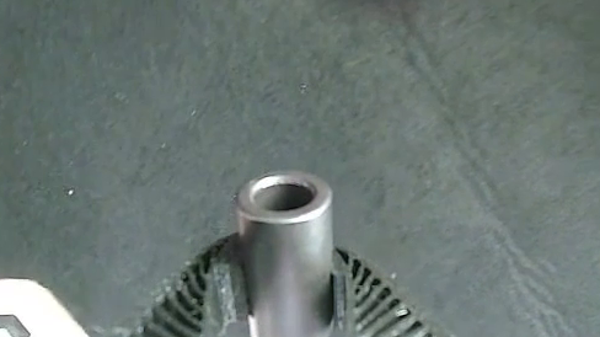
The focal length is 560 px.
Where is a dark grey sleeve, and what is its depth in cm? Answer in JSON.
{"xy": [284, 251], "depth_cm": 11.4}
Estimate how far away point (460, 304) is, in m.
0.333
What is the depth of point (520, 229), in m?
0.335
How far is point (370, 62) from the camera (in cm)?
29.1
